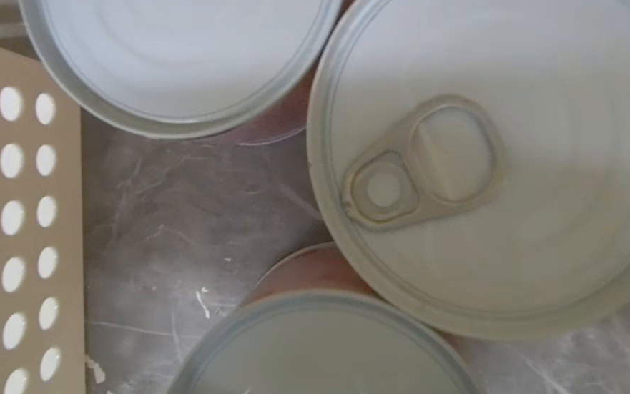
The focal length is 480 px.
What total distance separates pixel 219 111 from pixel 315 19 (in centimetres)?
2.8

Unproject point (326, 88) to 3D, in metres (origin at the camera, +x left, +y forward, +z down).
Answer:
(-0.002, 0.100, -0.021)

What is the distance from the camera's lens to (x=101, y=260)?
0.17 meters

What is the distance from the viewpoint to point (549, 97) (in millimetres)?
97

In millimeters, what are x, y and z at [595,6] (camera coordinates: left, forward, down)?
(-54, 94, -35)

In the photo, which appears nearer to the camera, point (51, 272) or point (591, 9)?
point (591, 9)

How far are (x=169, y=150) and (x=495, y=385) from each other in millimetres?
131

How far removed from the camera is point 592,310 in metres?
0.10

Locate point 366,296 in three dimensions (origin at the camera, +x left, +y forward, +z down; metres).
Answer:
(-0.011, 0.102, 0.019)

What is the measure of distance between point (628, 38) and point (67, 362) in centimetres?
17.8

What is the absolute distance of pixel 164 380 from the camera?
0.17 meters

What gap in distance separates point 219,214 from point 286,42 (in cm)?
8.2

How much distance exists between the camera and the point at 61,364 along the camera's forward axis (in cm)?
15.9

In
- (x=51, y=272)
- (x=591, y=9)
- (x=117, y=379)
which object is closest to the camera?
(x=591, y=9)

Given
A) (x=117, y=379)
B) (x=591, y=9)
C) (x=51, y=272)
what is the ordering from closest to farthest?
1. (x=591, y=9)
2. (x=51, y=272)
3. (x=117, y=379)

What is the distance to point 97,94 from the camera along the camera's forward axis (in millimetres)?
107

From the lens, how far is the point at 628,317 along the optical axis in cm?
15.6

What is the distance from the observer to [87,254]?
0.577 feet

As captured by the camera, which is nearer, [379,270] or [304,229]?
[379,270]

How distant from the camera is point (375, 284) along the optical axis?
0.326 feet

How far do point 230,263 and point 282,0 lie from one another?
9.5cm

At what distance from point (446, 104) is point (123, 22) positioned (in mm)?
73
